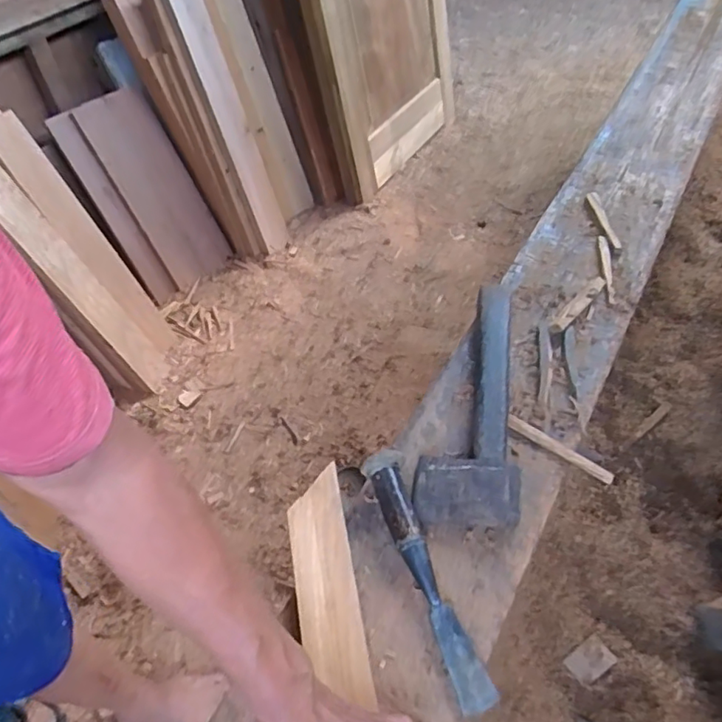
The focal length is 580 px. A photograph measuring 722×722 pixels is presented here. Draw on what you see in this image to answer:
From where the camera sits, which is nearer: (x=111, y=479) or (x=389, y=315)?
(x=111, y=479)

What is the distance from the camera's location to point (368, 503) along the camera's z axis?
62.6 centimetres

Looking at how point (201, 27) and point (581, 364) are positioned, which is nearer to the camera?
point (581, 364)

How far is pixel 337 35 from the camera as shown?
1485 millimetres

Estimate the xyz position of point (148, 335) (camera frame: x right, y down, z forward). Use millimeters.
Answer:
(-542, -65, 1447)

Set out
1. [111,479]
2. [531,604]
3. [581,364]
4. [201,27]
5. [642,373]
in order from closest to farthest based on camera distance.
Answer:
[111,479]
[581,364]
[531,604]
[642,373]
[201,27]

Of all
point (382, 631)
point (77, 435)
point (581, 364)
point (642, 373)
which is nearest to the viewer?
point (77, 435)

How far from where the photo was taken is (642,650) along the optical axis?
3.174ft

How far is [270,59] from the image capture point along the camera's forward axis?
1.65m

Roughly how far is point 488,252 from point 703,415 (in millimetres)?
981

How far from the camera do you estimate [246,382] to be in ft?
4.91

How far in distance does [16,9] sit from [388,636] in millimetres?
1597

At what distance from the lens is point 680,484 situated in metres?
1.12

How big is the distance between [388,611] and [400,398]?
0.96 m

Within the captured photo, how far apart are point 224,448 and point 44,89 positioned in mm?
1052

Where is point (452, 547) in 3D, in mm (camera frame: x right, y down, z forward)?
(93, 191, 601)

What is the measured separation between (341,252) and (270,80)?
1.784 ft

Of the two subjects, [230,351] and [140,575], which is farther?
[230,351]

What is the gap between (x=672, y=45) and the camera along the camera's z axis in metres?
1.40

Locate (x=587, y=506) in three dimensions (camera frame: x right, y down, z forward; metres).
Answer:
(0.428, 0.275, 1.121)

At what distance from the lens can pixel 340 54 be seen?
4.943ft

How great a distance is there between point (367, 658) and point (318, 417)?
3.002 feet

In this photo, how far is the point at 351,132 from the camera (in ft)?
5.55
